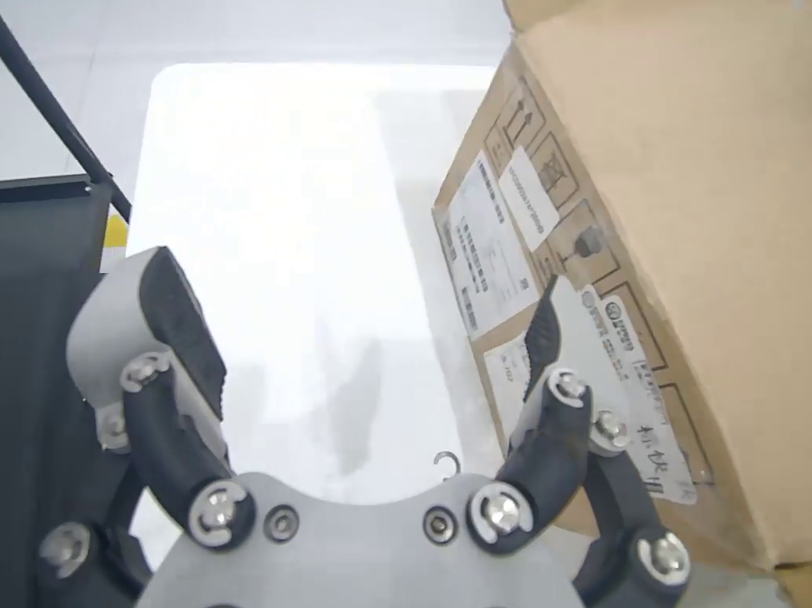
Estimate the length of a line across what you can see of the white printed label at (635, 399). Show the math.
Physical span ≈ 8.8 cm
Opposite edges: (594, 289), (674, 501)
Span in the image = sqrt((674 - 594)^2 + (501 - 289)^2) = 227 px
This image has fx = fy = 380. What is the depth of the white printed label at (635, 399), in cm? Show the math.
Depth = focal length * physical span / span in the image = 380 * 8.8 / 227 = 14.7 cm
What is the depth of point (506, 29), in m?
1.604
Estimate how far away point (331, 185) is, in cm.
33.1
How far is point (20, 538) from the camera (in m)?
0.371
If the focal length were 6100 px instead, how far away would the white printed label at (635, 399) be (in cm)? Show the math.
Depth = focal length * physical span / span in the image = 6100 * 8.8 / 227 = 236.5 cm
